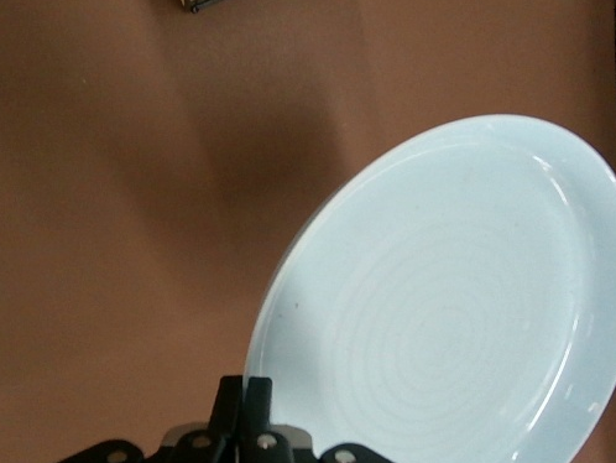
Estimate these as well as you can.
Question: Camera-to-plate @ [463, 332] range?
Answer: Roughly 19.8 cm.

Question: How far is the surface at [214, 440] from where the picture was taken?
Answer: Roughly 11.7 cm.

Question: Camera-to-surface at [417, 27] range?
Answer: Roughly 46.4 cm.

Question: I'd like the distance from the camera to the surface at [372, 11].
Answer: Roughly 45.0 cm.

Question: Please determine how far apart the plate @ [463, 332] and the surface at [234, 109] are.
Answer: Roughly 32.5 cm.

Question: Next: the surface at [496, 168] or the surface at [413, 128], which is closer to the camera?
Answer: The surface at [496, 168].

